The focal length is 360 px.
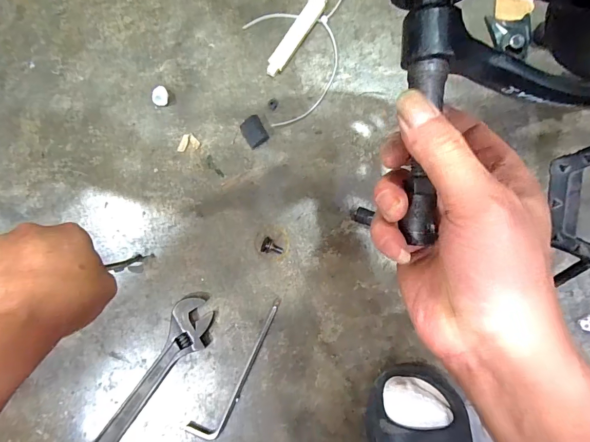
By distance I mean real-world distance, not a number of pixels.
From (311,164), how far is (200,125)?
160mm

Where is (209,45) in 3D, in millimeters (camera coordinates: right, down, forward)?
(-116, -237, 484)

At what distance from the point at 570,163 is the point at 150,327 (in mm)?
484

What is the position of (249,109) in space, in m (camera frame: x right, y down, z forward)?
(-0.061, -0.149, 0.479)

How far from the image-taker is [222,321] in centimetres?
46.6

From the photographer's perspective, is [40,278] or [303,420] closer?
[40,278]

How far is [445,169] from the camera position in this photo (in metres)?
0.160

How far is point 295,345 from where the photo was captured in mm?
459

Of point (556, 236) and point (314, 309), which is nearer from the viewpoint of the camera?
point (556, 236)

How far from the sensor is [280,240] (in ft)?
1.531

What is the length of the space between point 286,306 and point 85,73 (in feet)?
1.393

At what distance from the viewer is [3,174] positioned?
49.5 cm

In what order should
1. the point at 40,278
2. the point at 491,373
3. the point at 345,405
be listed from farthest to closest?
the point at 345,405 → the point at 40,278 → the point at 491,373

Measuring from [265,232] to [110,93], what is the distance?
0.289 meters

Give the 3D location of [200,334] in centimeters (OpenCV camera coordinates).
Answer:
(-12.1, 14.5, 45.7)

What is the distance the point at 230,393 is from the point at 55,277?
0.980 ft

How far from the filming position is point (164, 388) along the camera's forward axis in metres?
0.469

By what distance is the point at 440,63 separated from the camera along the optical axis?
0.190 meters

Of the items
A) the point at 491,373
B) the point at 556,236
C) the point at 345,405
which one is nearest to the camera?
the point at 491,373

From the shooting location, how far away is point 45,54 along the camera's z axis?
0.501 m

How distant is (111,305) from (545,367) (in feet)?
1.552

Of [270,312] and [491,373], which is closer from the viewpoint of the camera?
[491,373]

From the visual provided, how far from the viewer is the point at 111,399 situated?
1.534 ft
